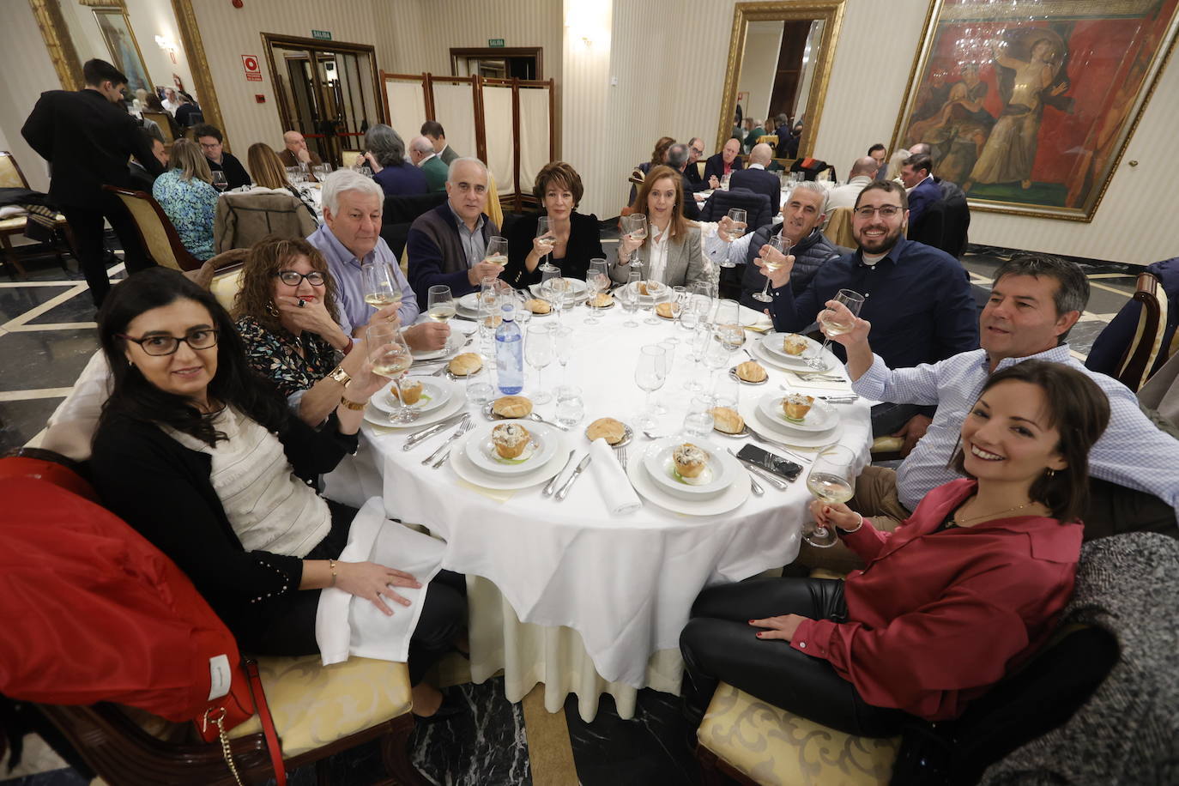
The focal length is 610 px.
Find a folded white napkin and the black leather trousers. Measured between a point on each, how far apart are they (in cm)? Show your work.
Folded white napkin: pixel (359, 613), depth ~ 133.9 cm
Black leather trousers: pixel (774, 659), depth ~ 123.4 cm
Gap across the image ~ 88.1 cm
Depth gap = 133.9 - 123.4 = 10.5 cm
Total distance = sqrt(gap across the image**2 + depth gap**2) = sqrt(88.1**2 + 10.5**2) = 88.7 cm
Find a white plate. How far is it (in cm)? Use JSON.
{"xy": [680, 504], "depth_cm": 130.5}
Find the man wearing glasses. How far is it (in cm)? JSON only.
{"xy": [891, 299], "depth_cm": 237.6}
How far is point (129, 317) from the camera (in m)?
1.155
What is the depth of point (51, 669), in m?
0.894
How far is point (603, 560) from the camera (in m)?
1.295
